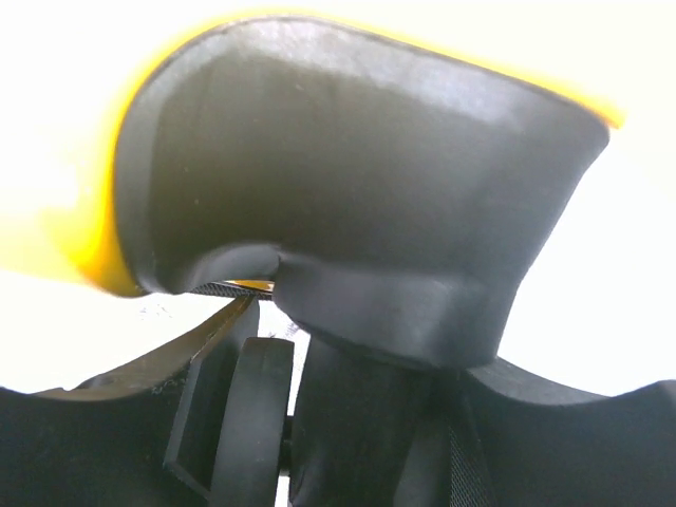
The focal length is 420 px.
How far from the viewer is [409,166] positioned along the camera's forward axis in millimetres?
62

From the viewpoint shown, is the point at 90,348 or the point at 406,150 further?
the point at 90,348

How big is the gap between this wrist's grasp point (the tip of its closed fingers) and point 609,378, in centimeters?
25.3

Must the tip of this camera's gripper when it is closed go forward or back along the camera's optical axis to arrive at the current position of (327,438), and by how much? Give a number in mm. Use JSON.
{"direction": "back", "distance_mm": 67}

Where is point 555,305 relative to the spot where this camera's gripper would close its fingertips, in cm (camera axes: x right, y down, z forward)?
(15.7, 1.5, 13.5)

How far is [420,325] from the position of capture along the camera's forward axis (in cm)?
6.9

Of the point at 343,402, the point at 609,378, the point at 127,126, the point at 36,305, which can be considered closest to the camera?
the point at 127,126

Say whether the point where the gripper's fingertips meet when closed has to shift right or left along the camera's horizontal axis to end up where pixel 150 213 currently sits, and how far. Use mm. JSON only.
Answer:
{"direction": "left", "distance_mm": 26}

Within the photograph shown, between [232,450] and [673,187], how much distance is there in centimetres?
33.4

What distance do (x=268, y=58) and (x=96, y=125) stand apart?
25 millimetres

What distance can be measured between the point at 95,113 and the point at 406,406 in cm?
6.9

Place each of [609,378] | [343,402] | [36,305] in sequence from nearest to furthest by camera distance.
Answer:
1. [343,402]
2. [36,305]
3. [609,378]

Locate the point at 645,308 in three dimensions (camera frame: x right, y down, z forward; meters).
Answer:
(0.223, 0.036, 0.289)

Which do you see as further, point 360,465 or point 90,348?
point 90,348

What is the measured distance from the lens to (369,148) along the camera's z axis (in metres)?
0.062

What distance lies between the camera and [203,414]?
0.086m

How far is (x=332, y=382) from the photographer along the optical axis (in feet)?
0.260

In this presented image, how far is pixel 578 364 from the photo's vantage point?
287 mm

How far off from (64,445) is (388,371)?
0.049 m

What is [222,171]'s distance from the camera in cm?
6.3

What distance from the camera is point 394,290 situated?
2.75 inches

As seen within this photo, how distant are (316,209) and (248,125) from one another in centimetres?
1.7

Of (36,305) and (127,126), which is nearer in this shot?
(127,126)

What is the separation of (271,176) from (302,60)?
17 millimetres

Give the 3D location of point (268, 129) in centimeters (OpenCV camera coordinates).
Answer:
(-0.9, -1.9, 6.1)

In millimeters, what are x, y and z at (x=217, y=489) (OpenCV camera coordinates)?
(-23, 47, 83)

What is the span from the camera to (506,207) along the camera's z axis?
0.208 ft
